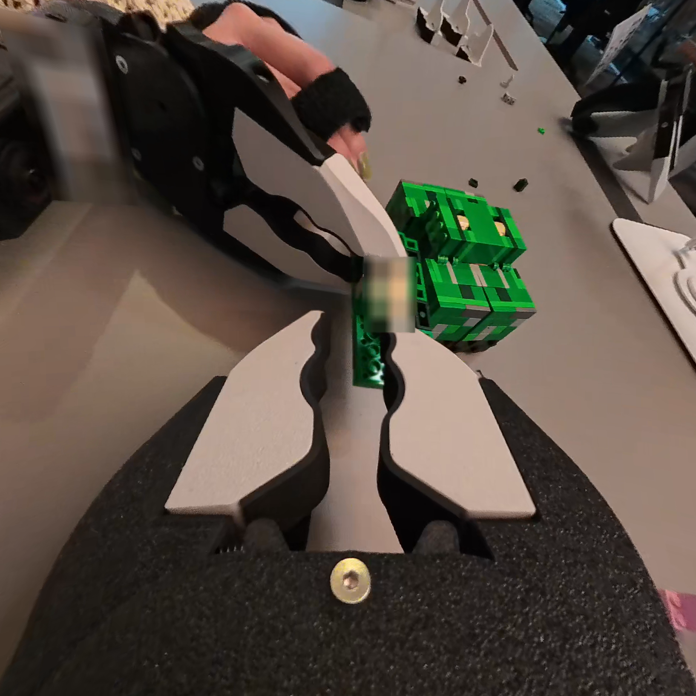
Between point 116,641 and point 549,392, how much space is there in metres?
0.255

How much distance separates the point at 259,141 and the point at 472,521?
0.495ft

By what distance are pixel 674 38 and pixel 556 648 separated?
5.747 m

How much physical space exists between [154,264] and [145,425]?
0.089 metres

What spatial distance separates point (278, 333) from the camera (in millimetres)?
111

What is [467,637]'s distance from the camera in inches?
1.75

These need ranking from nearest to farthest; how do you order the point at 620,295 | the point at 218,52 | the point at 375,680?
the point at 375,680 → the point at 218,52 → the point at 620,295

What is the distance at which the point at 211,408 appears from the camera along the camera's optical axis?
0.084m

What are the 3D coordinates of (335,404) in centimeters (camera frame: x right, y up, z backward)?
(-0.7, -3.0, -18.3)

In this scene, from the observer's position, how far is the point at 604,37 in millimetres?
2577

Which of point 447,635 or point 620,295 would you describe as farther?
point 620,295

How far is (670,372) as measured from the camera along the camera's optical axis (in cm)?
29.1

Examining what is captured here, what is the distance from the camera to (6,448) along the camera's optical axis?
13.4cm

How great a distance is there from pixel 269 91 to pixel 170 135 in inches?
2.26

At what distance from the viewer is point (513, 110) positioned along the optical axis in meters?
0.455

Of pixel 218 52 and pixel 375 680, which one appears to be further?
pixel 218 52

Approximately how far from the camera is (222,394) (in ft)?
0.290

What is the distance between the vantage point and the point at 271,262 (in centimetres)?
18.8

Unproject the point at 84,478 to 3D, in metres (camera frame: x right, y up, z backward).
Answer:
(-0.102, -0.051, -0.137)

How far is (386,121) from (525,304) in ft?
0.840

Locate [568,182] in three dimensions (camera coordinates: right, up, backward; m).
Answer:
(0.266, 0.201, -0.405)

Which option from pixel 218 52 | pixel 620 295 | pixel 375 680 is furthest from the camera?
pixel 620 295
